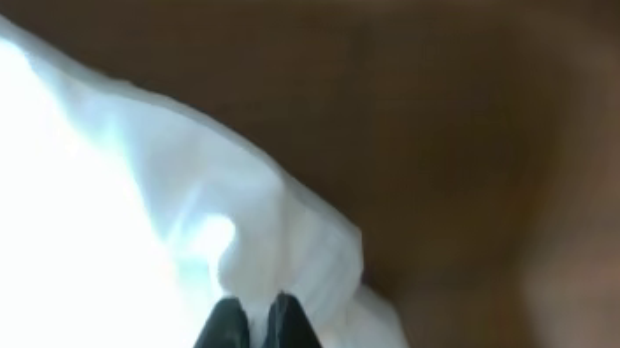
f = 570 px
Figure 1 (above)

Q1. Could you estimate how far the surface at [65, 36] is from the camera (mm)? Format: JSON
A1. {"answer_mm": 210}

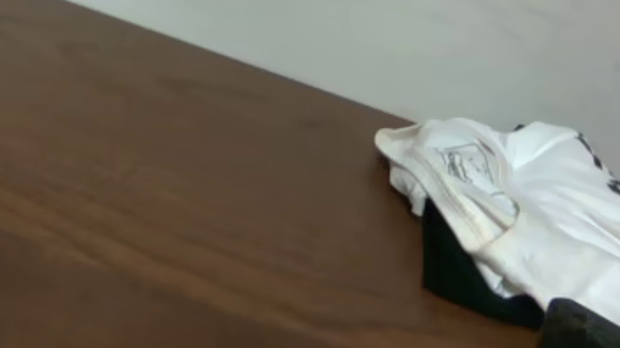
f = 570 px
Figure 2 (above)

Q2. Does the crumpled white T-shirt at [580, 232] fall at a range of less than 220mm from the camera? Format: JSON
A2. {"answer": false}

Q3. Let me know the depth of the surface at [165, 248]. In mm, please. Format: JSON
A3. {"answer_mm": 347}

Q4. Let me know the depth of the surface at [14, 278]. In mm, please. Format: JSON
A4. {"answer_mm": 290}

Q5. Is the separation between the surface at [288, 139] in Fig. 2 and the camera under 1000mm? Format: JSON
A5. {"answer": true}

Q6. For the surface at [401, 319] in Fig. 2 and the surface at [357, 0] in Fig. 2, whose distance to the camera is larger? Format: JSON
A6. {"answer": "surface at [357, 0] in Fig. 2"}

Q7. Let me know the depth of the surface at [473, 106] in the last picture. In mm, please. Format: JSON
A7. {"answer_mm": 616}

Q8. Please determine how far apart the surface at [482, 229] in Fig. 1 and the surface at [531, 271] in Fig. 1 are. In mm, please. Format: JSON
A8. {"answer_mm": 18}

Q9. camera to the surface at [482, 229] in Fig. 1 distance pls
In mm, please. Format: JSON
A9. {"answer_mm": 177}

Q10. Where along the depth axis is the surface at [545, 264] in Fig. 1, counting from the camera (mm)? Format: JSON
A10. {"answer_mm": 174}

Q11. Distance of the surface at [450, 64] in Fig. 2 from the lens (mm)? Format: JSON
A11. {"answer_mm": 595}

